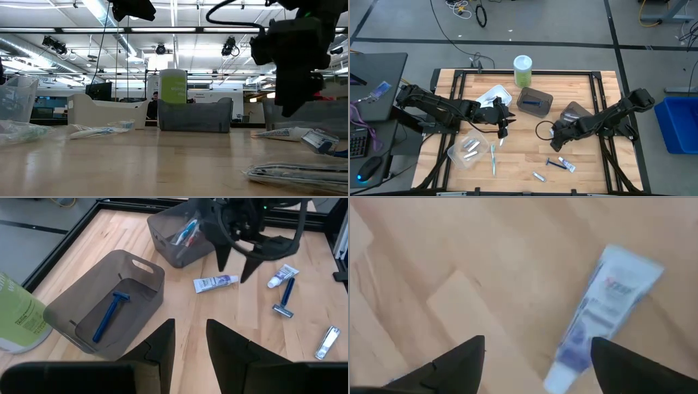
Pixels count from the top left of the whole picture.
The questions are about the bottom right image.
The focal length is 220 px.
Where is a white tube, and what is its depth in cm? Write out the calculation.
Position in the image: (597, 316)
Edge pixels: (546, 373), (637, 255)
Span in the image = sqrt((637 - 546)^2 + (373 - 255)^2) = 149 px
Actual span ≈ 9.4 cm
Depth = focal length * actual span / span in the image = 220 * 9.4 / 149 = 13.9 cm
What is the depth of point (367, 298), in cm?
20.0
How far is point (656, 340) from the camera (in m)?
0.138
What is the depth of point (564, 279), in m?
0.152
